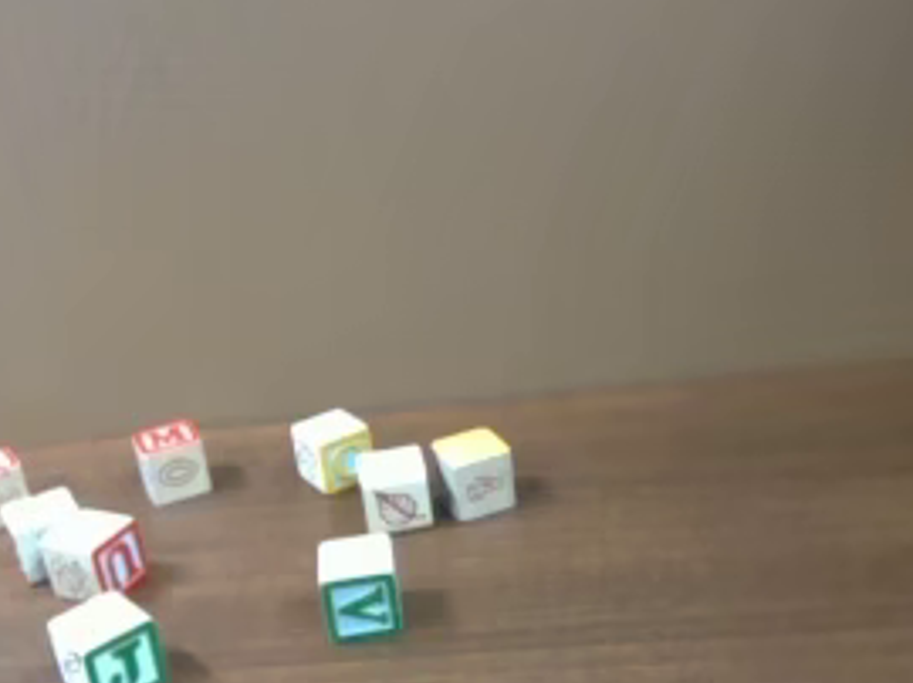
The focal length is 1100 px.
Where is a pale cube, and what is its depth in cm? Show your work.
Location: (109, 657)
Endpoints: (62, 675), (153, 629)
Span in pixels = √((153 - 62)² + (675 - 629)²) = 102 px
Physical span ≈ 3.7 cm
Depth = focal length · physical span / span in pixels = 1100 · 3.7 / 102 = 39.9 cm
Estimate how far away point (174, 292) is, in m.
0.613
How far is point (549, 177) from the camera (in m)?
0.592
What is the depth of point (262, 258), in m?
0.607
